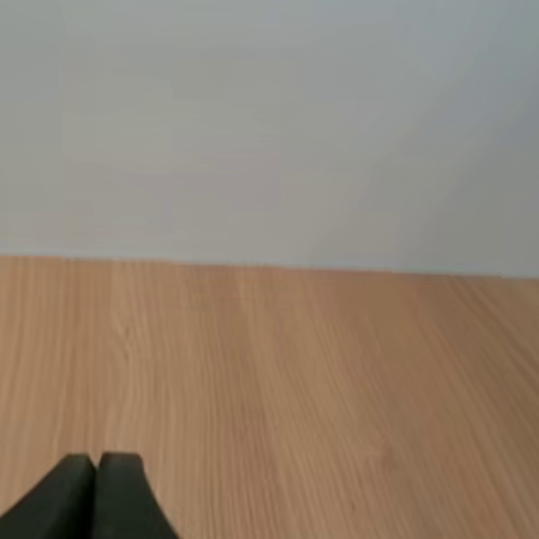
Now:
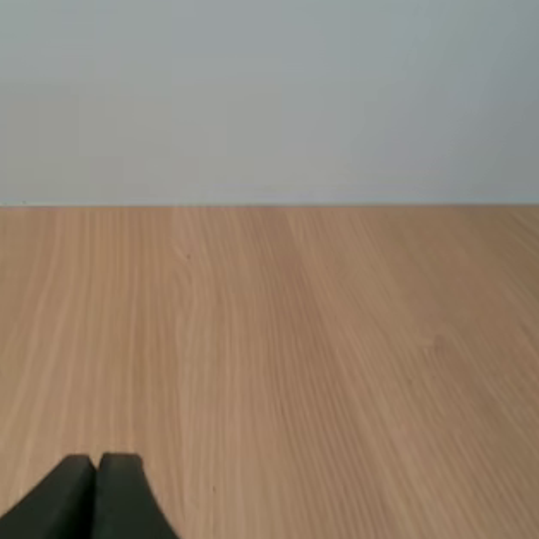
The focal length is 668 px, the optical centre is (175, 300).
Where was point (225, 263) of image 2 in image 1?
[167, 340]
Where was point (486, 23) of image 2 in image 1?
[462, 94]
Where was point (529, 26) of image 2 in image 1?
[506, 101]
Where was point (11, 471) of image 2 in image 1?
out of view
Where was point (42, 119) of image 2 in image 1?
out of view
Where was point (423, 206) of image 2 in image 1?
[380, 273]
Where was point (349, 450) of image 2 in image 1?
out of view
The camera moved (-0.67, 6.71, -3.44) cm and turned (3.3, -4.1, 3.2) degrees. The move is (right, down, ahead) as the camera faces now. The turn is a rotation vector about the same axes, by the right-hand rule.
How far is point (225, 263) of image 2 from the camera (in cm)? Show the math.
Match in image 1: (167, 340)
Lens distortion: small
Corrected for the turn = (167, 340) rotated by (-3.3, 4.1, -3.2) degrees = (218, 378)
Shift in y = 378 − 263 = 115 px
Pixels from centre = 378 − 300 = 78 px
Depth = (focal length × move down − pixels from centre × move ahead) / shift = (668 × 6.71 − 78 × (-3.44)) / 115 = (4482.28 − (-268.32)) / 115 = 4750.6 / 115 = 41.3 cm
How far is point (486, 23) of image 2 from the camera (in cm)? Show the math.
Match in image 1: (462, 94)
Lens distortion: small
Corrected for the turn = (462, 94) rotated by (-3.3, 4.1, -3.2) degrees = (504, 112)
Shift in y = 112 − 23 = 89 px
Pixels from centre = 112 − 300 = -188 px
Depth = (focal length × move down − pixels from centre × move ahead) / shift = (668 × 6.71 − (-188) × (-3.44)) / 89 = (4482.28 − 646.72) / 89 = 3835.56 / 89 = 43.1 cm
